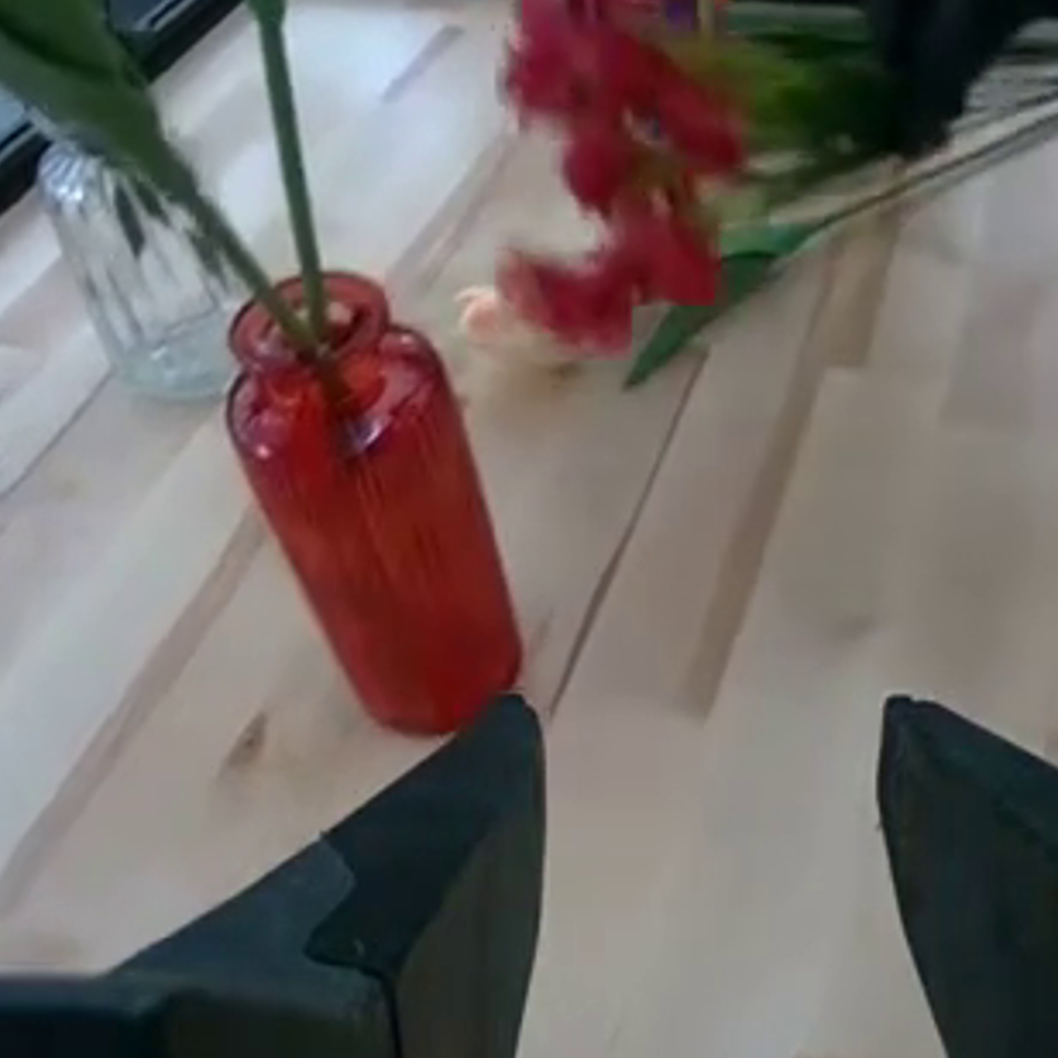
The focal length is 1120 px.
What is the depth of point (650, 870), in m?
0.290
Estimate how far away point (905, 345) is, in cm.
40.9
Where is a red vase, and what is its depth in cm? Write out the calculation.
Location: (365, 510)
Edges: (278, 545), (474, 470)
Size in pixels = √((474 - 278)² + (545 - 470)²) = 210 px
Physical size ≈ 5.0 cm
Depth = focal length · physical size / size in pixels = 1120 · 5.0 / 210 = 26.7 cm
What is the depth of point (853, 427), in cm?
38.4
